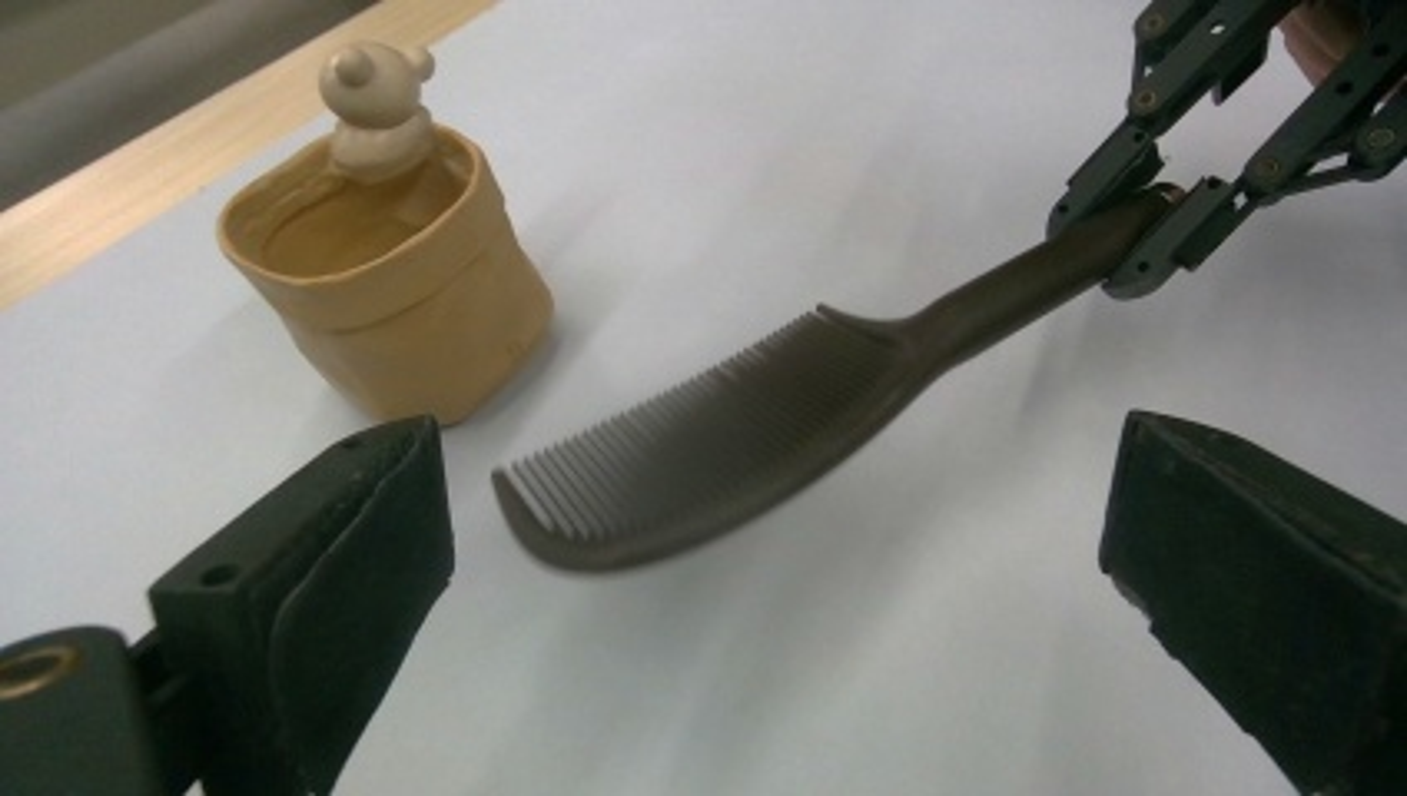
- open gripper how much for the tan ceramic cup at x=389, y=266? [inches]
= 2.9
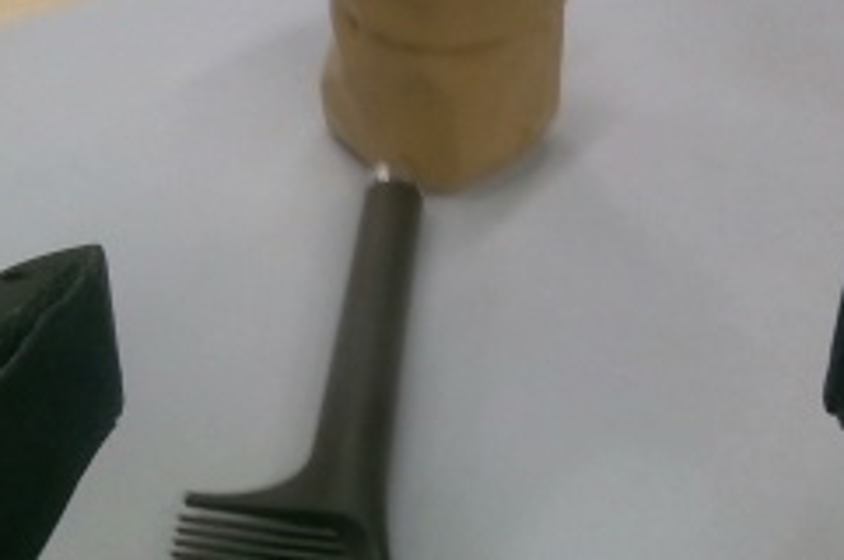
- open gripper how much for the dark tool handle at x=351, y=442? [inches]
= 0.7
